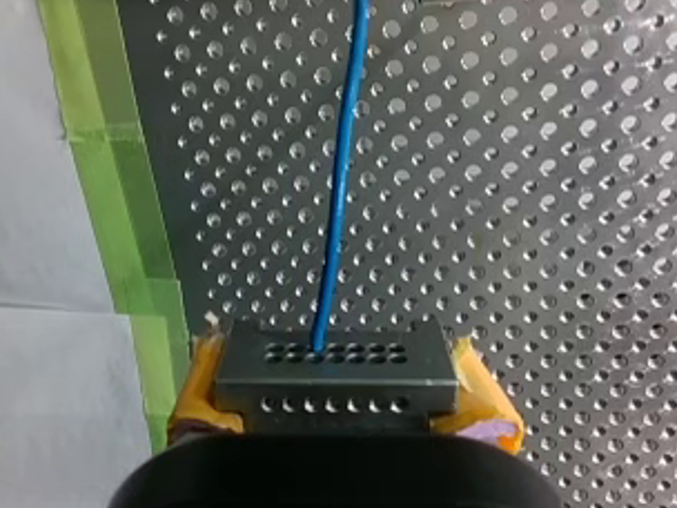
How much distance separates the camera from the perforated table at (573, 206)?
14.8 inches

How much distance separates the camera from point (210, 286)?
17.2 inches

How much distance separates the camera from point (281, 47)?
14.7 inches

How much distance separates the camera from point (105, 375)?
19.0 inches

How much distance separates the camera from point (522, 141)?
14.5 inches

